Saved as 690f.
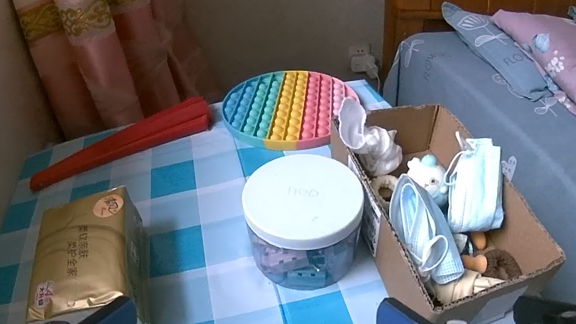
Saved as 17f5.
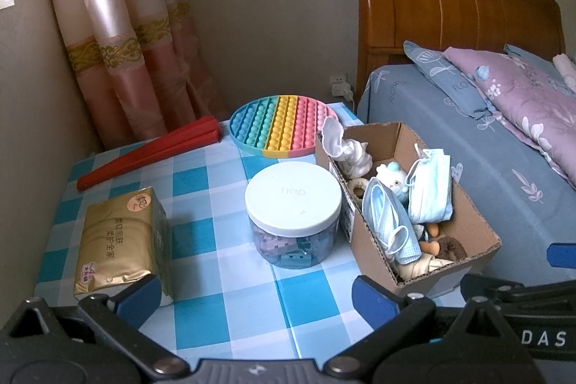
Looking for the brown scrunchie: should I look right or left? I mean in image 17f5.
Right
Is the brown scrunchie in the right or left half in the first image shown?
Right
